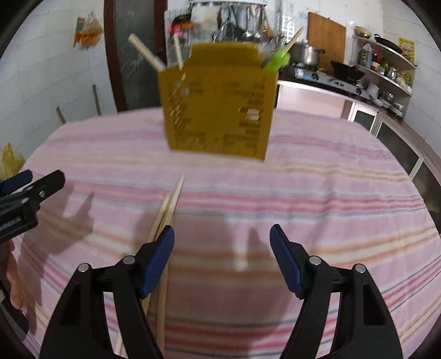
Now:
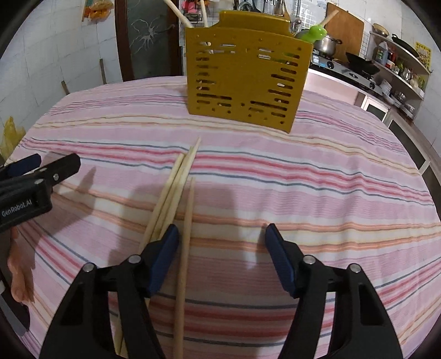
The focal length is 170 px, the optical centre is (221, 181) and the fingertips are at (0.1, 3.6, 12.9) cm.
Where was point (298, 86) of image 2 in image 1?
[266, 116]
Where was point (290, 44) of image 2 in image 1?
[256, 75]
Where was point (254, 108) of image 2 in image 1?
[228, 141]
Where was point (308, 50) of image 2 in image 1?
[274, 79]
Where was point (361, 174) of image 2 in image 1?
[337, 194]
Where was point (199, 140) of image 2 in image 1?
[182, 178]
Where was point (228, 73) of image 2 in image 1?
[201, 110]
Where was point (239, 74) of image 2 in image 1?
[210, 111]
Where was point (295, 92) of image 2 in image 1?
[264, 121]
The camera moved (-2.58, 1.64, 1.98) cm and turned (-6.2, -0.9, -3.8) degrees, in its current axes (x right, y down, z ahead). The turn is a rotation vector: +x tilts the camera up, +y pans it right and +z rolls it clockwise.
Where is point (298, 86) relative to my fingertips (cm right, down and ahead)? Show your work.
Same point in image 1: (266, 116)
Lens distortion: too large to triangulate
Estimated depth ≈ 16.8 cm
Right of the camera ≈ 9.3 cm
Down from the camera ≈ -11.4 cm
Offset = (right, down, depth) - fingertips = (9.3, -11.4, 16.8) - (0.1, 3.6, 12.9) = (9.2, -15.0, 3.9) cm
Between the fingers? no
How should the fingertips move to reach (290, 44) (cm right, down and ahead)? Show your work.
Same point in image 1: (256, 75)
Lens distortion: too large to triangulate
Estimated depth ≈ 13.0 cm
Right of the camera ≈ 7.6 cm
Down from the camera ≈ -15.1 cm
Offset = (right, down, depth) - fingertips = (7.6, -15.1, 13.0) - (0.1, 3.6, 12.9) = (7.5, -18.7, 0.1) cm
Between the fingers? no
